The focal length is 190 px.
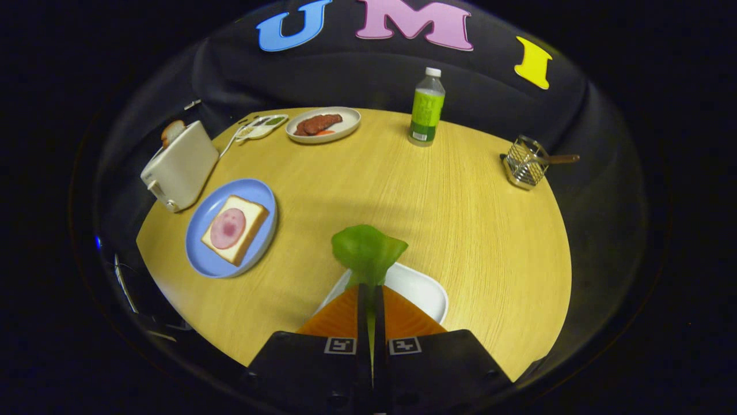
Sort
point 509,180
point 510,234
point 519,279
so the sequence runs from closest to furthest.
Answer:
point 519,279
point 510,234
point 509,180

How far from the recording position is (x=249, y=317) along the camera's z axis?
17.8 centimetres

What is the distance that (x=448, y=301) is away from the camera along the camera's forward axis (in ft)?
0.61

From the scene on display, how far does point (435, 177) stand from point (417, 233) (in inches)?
5.47

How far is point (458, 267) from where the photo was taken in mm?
225

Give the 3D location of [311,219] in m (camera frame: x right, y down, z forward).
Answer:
(-0.095, 0.008, 0.278)

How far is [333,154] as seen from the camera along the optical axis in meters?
0.38

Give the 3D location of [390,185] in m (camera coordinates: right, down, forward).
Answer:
(0.029, -0.058, 0.319)

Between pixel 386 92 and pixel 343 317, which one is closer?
pixel 343 317

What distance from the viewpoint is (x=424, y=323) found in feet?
0.29

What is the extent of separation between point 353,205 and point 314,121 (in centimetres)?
31.4

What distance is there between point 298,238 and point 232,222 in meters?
0.12

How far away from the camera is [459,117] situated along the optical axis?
1.731 ft

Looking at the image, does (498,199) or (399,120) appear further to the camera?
(399,120)

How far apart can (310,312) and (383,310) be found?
140 mm

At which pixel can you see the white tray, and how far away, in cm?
(424,291), 20.1 cm

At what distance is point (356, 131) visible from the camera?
1.428 ft

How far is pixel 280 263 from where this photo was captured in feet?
0.77

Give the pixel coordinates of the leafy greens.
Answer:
[368, 252]
